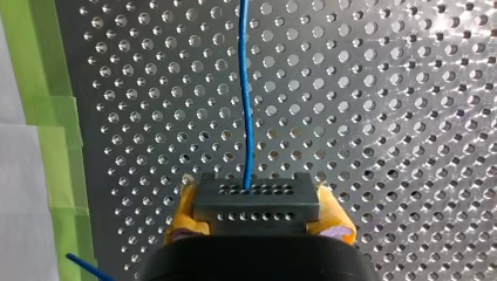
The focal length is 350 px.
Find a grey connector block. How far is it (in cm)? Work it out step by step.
Position in the image: (257, 201)
Edge pixels: (193, 203), (318, 203)
Size in pixels = 318 - 193 = 125 px
Actual size ≈ 4.1 cm
Distance from the camera = focal length * actual size / size in pixels = 350 * 4.1 / 125 = 11.5 cm
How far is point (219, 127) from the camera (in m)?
0.306
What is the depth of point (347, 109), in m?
0.294
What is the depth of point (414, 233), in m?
0.318
